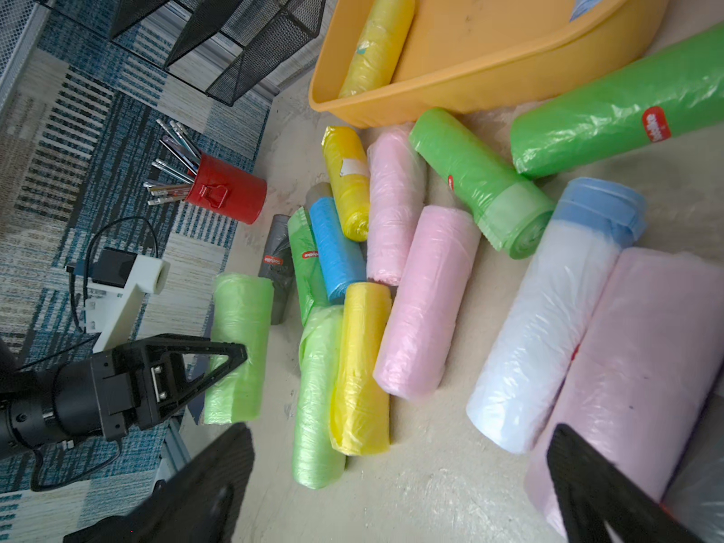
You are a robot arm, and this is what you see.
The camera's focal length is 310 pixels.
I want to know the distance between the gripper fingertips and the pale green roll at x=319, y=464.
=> 21.7 centimeters
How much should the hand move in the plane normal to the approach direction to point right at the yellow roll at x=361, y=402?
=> left 3.3 centimeters; down 11.6 centimeters
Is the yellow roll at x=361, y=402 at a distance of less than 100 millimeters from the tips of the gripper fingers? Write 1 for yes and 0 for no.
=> 0
